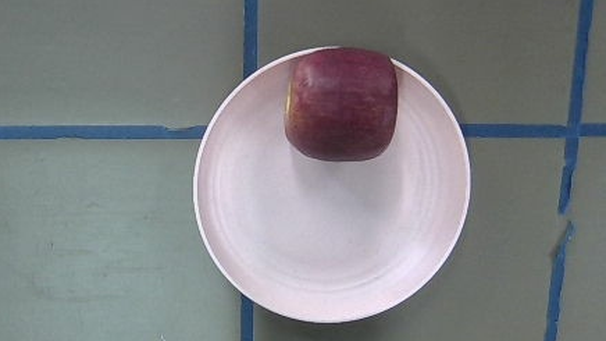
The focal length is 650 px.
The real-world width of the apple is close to 2.7 inches.
